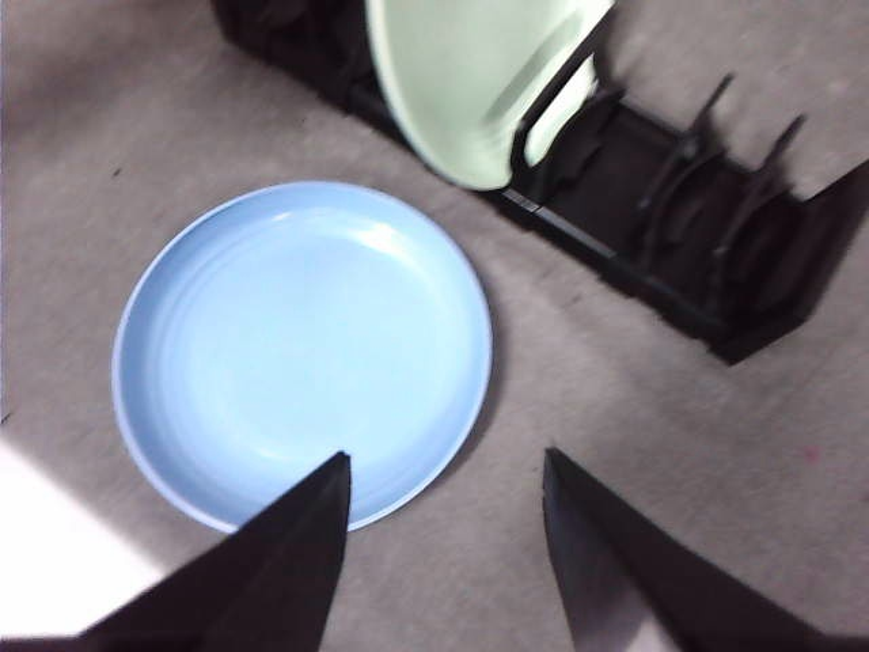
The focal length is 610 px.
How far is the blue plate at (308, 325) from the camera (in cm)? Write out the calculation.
True size ≈ 20.2 cm
Opposite edges: (113, 359), (491, 351)
Size in the image = √((491 - 113)² + (359 - 351)²) = 378 px
Depth = focal length · true size / size in the image = 610 · 20.2 / 378 = 32.6 cm
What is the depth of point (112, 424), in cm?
34.0
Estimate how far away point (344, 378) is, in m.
0.35
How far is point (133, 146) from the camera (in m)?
0.40
